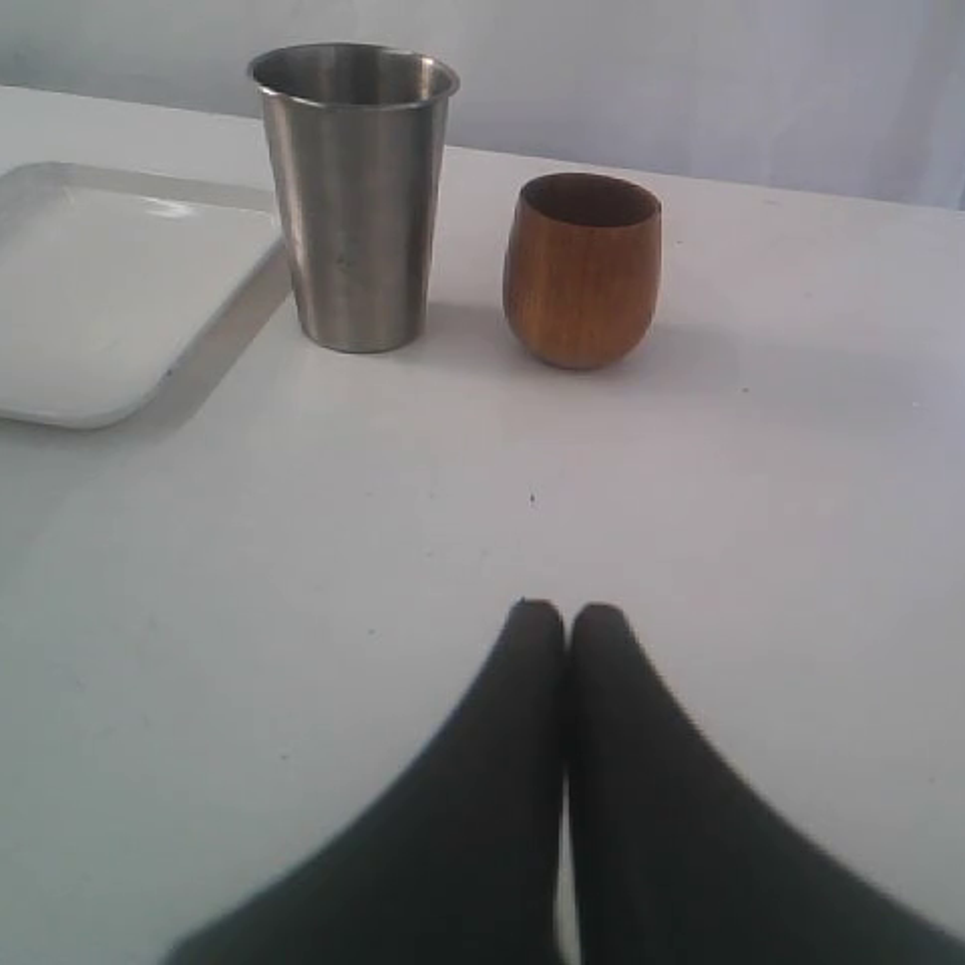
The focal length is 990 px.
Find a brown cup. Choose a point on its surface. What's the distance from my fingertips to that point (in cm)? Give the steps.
Where the fingertips would meet: at (569, 717), depth ≈ 12.0 cm
Brown cup: at (584, 260), depth ≈ 44.7 cm
Ahead = object depth - fingertip depth = 44.7 - 12.0 = 32.7 cm
Right of the fingertips ≈ 1.1 cm
Down from the fingertips ≈ -11.4 cm
Distance = √(ahead² + right² + down²) = √(32.7² + 1.1² + (-11.4)²) = 34.6 cm
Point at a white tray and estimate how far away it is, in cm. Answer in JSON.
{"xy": [69, 280], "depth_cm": 52.5}
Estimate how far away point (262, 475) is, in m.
0.407
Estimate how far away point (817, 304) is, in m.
0.580
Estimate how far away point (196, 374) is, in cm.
46.5
